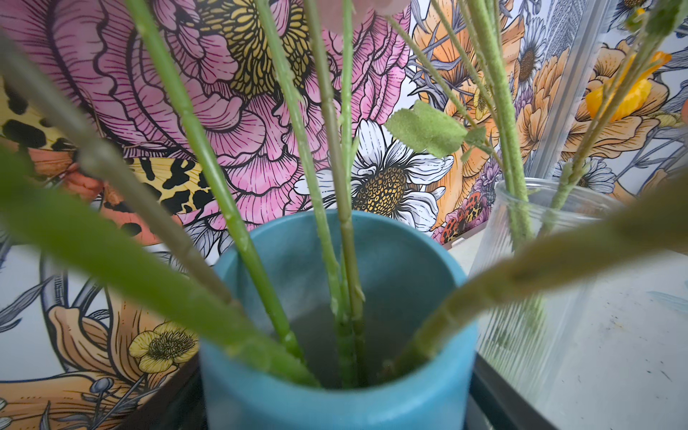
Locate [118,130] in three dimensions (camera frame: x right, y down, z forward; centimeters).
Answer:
(-15.0, -5.0, 16.6)

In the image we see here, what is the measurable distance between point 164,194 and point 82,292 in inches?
3.56

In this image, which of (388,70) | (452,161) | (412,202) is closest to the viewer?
(388,70)

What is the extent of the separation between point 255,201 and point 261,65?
0.113 metres

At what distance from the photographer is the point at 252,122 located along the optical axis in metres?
0.214

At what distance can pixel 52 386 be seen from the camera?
0.194m

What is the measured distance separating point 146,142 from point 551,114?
2.638 feet

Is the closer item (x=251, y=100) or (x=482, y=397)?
(x=482, y=397)

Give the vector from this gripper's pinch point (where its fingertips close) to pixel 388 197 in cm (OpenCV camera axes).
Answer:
(7.6, -6.5, 25.7)

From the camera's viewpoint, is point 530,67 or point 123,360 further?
point 530,67

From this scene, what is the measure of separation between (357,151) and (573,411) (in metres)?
0.321

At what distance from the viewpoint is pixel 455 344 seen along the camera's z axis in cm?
5.7

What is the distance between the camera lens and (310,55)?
0.224m

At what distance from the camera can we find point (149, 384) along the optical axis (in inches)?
9.43

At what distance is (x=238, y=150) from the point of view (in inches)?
8.47

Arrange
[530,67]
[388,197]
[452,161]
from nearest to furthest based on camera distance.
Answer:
[388,197]
[452,161]
[530,67]

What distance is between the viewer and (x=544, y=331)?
0.568 feet

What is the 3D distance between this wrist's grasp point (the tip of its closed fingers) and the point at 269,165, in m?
0.178

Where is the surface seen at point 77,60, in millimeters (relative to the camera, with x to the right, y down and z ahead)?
(-156, -83, 145)

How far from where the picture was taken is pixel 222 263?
7.2 centimetres

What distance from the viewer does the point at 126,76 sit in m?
0.159

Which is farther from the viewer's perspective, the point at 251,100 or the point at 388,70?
the point at 388,70

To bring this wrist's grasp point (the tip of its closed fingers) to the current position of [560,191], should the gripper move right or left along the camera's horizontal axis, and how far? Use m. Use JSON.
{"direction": "right", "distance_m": 0.161}

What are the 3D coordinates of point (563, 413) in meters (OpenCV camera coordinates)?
(0.214, 0.181, 0.228)

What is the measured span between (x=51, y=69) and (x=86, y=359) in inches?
8.20

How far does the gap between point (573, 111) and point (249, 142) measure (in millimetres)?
753

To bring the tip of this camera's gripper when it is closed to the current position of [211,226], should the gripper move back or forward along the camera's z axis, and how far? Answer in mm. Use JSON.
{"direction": "forward", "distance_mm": 127}
